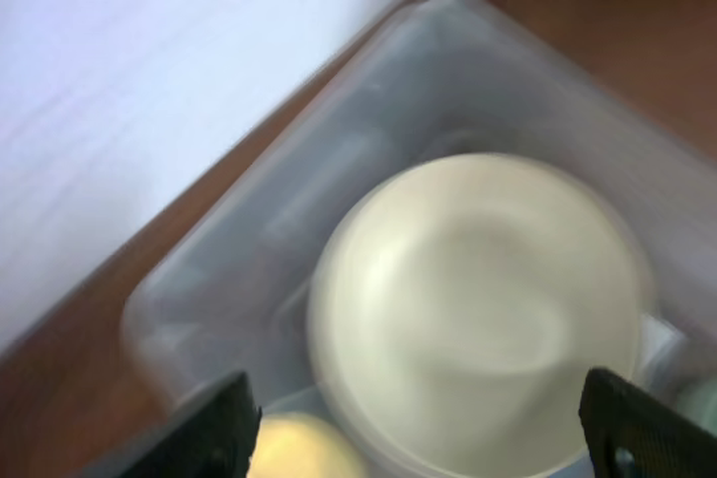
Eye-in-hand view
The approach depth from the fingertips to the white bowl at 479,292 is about 197mm.
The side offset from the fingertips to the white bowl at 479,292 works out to 41mm to the right.
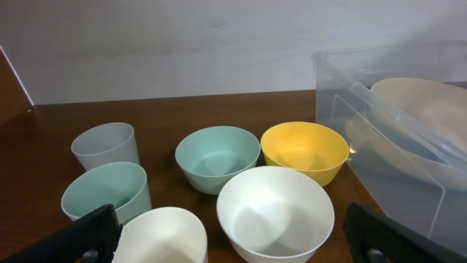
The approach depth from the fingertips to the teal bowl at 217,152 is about 267mm.
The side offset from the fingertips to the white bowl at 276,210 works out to 50mm to the right.
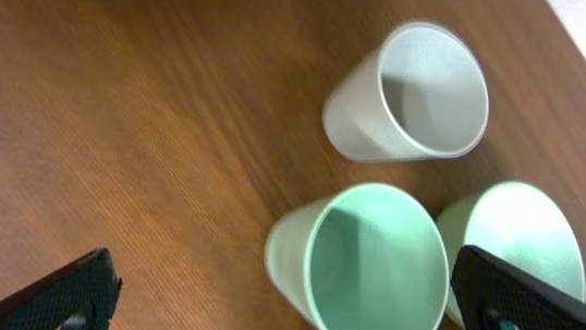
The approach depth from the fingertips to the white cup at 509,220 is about 164mm.
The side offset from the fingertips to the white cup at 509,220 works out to 184mm to the right.
